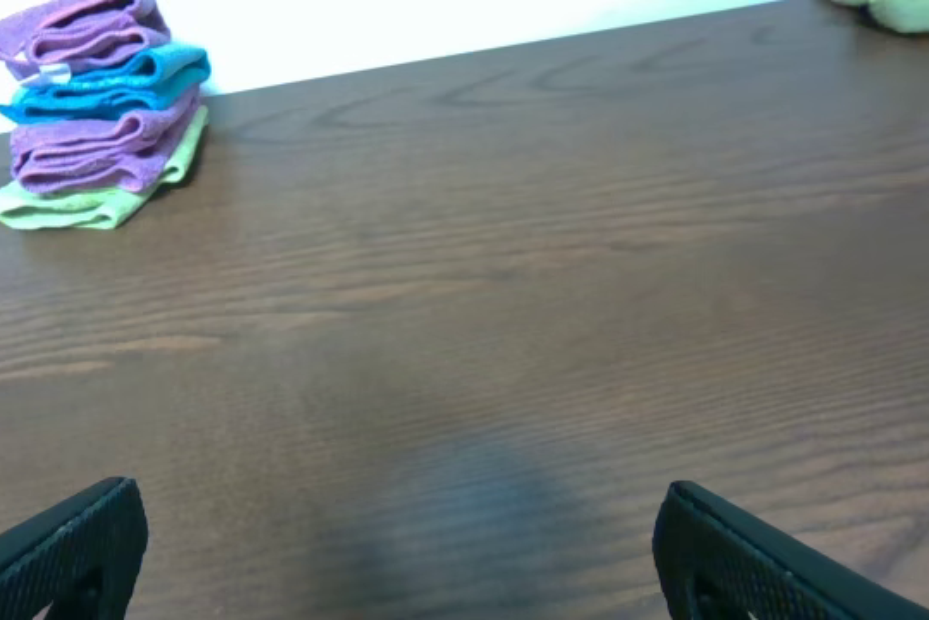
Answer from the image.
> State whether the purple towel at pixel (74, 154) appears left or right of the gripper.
I'd say left.
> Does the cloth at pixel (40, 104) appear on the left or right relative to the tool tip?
Hmm, left.
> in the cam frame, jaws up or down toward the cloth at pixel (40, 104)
Up, in the camera frame.
